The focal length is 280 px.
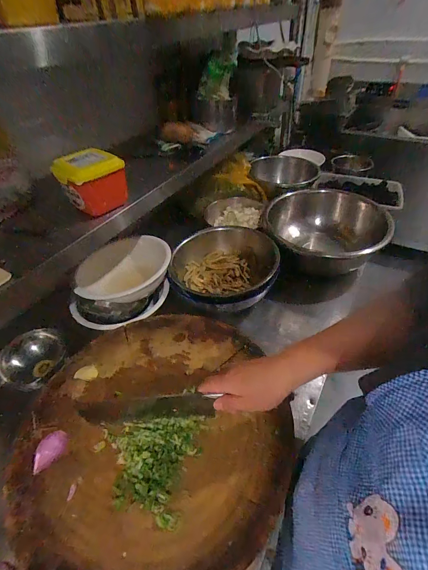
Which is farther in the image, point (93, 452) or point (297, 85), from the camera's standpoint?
point (297, 85)

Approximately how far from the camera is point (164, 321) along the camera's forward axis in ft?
2.108

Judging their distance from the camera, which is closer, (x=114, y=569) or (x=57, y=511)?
(x=114, y=569)

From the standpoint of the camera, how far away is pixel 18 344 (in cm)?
63.7

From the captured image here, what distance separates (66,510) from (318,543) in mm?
350

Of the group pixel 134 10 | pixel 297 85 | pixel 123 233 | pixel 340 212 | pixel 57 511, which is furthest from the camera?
pixel 297 85

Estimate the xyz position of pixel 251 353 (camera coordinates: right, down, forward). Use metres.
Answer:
(0.077, 0.139, 0.567)

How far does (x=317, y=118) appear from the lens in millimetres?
1193

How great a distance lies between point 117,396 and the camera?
525mm

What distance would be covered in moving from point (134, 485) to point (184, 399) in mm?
137

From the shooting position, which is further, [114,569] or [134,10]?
[134,10]

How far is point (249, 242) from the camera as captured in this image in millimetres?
835

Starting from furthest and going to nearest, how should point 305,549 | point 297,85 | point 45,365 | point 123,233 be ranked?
1. point 297,85
2. point 123,233
3. point 45,365
4. point 305,549

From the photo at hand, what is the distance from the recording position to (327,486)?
1.025 ft

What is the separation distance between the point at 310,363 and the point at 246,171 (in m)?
0.860

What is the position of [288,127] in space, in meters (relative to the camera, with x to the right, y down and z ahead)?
(0.309, -0.648, 1.172)

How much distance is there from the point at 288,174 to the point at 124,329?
890mm

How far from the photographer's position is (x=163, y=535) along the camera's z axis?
37.8 cm

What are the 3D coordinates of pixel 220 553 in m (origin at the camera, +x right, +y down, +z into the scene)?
(0.010, 0.356, 0.366)

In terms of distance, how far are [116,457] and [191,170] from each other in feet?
2.600

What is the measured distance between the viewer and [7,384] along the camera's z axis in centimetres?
60.9

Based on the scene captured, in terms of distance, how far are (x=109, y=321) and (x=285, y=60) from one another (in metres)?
0.991

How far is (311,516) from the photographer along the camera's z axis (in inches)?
13.05
